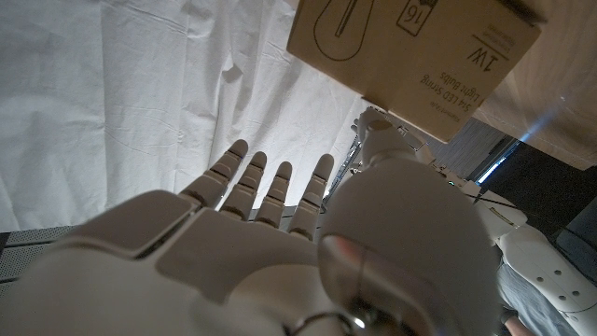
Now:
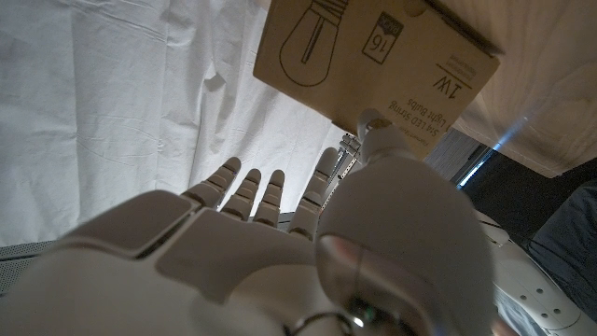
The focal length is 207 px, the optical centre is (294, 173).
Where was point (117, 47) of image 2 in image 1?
[141, 39]
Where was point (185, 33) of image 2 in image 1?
[204, 24]
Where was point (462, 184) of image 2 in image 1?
[482, 179]
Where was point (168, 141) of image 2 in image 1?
[187, 132]
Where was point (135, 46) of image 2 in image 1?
[158, 38]
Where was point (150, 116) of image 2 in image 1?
[171, 107]
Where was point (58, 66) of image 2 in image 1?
[89, 59]
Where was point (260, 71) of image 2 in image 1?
[295, 47]
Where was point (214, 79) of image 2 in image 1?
[231, 71]
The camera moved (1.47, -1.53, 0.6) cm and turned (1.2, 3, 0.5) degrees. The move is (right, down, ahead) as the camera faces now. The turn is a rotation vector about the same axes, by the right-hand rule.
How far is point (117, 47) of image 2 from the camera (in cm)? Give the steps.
Match in image 1: (141, 39)
Lens distortion: small, but non-square pixels can throw off triangulation
Estimated depth ~ 50.7 cm
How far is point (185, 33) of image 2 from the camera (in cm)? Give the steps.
Match in image 1: (204, 24)
Lens distortion: small, but non-square pixels can throw off triangulation
Estimated depth ~ 57.1 cm
